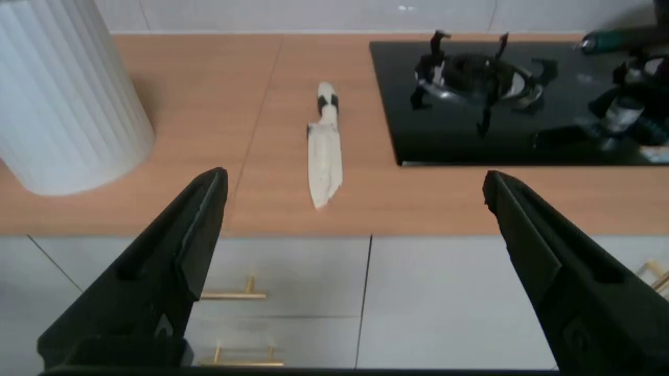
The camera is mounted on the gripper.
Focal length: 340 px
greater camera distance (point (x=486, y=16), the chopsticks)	not in view
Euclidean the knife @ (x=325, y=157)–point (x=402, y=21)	514 mm
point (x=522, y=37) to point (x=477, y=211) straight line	583 mm
